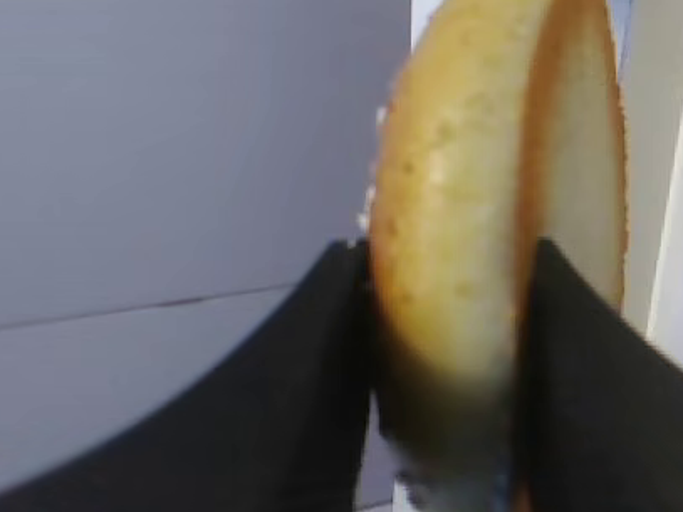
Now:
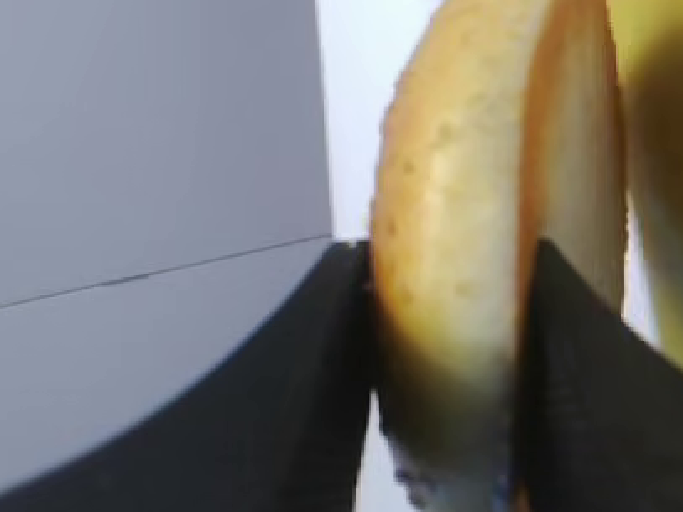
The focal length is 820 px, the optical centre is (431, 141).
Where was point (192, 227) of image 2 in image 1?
[257, 254]
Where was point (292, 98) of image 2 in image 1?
[361, 138]
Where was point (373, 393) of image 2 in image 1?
on the gripper
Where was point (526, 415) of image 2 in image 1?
on the gripper
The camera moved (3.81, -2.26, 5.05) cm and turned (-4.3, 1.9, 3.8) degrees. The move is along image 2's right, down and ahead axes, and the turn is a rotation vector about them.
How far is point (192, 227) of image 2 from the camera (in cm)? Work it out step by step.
Match in image 1: (257, 254)
Lens distortion: small
Without the rotation = (257, 254) rotated by (4.3, -1.9, -3.8) degrees = (236, 205)
Parallax in x = 236 − 192 = 44 px
Pixels from centre = 236 − 431 = -195 px
Depth = (focal length × move right − pixels from centre × move ahead) / parallax = (820 × 3.81 − (-195) × 5.05) / 44 = (3124.2 − (-984.75)) / 44 = 4108.95 / 44 = 93.4 cm
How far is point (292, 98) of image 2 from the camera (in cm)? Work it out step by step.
Match in image 1: (361, 138)
Lens distortion: small
Without the rotation = (361, 138) rotated by (4.3, -1.9, -3.8) degrees = (331, 82)
Parallax in x = 331 − 292 = 39 px
Pixels from centre = 331 − 431 = -100 px
Depth = (focal length × move right − pixels from centre × move ahead) / parallax = (820 × 3.81 − (-100) × 5.05) / 39 = (3124.2 − (-505)) / 39 = 3629.2 / 39 = 93.1 cm
